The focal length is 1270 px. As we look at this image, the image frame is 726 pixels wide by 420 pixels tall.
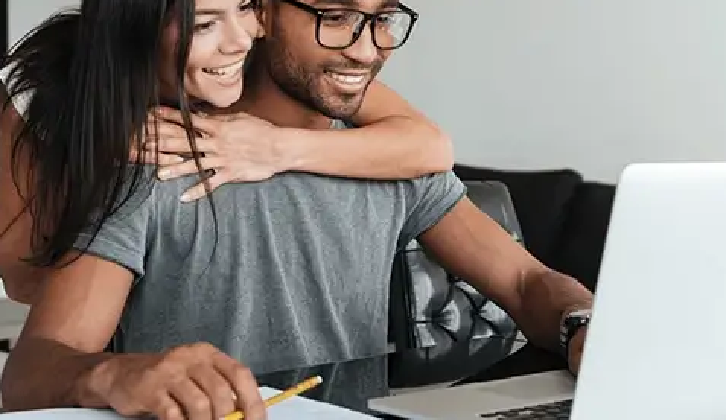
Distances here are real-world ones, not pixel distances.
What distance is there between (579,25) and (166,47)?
324 centimetres

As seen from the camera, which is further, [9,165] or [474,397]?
[9,165]

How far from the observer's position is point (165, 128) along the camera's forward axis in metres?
1.52

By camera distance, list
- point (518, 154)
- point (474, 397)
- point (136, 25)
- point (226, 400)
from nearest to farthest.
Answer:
1. point (226, 400)
2. point (474, 397)
3. point (136, 25)
4. point (518, 154)

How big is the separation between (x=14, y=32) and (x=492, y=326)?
4336 mm

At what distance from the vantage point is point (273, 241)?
5.47 feet

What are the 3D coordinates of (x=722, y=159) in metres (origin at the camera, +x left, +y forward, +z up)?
(-1.18, 4.11, 0.17)

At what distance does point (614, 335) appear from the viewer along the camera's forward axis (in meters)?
0.98

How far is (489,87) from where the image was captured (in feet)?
16.0

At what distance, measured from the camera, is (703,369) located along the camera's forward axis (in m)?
1.07

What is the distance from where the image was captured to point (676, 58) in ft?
13.9

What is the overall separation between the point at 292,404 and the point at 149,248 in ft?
1.44

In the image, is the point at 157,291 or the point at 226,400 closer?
the point at 226,400

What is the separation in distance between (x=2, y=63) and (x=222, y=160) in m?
0.39

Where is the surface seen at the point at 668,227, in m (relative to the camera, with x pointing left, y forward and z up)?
(-0.24, 0.98, -0.01)

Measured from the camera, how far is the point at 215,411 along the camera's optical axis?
1039 mm

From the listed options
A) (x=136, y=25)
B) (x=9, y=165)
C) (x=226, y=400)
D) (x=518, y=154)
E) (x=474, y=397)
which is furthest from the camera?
(x=518, y=154)

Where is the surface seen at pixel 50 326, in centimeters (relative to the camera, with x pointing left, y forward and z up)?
(33, 134, -12)

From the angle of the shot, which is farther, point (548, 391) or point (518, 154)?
point (518, 154)

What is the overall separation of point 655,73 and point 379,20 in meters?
2.78

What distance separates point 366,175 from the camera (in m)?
1.77

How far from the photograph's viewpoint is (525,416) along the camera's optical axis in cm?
115

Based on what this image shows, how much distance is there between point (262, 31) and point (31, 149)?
0.34 m
